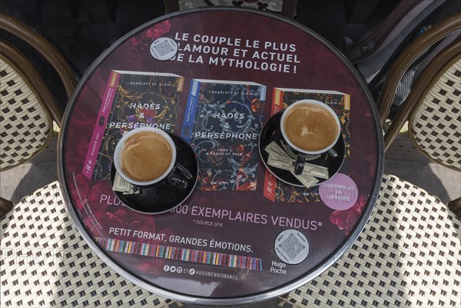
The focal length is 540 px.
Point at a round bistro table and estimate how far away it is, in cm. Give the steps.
Location: (222, 135)
Edges: (77, 91), (365, 222)
Apparent span = sqrt((365 - 77)^2 + (222 - 91)^2) = 316 px
Actual span: about 53.7 cm
Distance = focal length * actual span / apparent span = 540 * 53.7 / 316 = 91.8 cm
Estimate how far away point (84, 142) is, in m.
0.934
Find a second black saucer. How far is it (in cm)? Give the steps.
Location: (166, 190)
Edges: (134, 210), (196, 157)
Apparent span = sqrt((196 - 134)^2 + (210 - 157)^2) = 82 px
Actual span: about 13.3 cm
Distance = focal length * actual span / apparent span = 540 * 13.3 / 82 = 87.6 cm
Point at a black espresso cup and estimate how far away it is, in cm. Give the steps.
Location: (149, 159)
Edges: (117, 143), (190, 181)
Apparent span = sqrt((190 - 117)^2 + (181 - 143)^2) = 82 px
Actual span: about 12.5 cm
Distance = focal length * actual span / apparent span = 540 * 12.5 / 82 = 82.3 cm
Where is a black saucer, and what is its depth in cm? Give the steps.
Location: (286, 175)
Edges: (259, 140), (340, 167)
Apparent span = sqrt((340 - 259)^2 + (167 - 140)^2) = 85 px
Actual span: about 14.3 cm
Distance = focal length * actual span / apparent span = 540 * 14.3 / 85 = 90.8 cm
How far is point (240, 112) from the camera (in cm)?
94.4
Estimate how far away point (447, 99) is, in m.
1.021
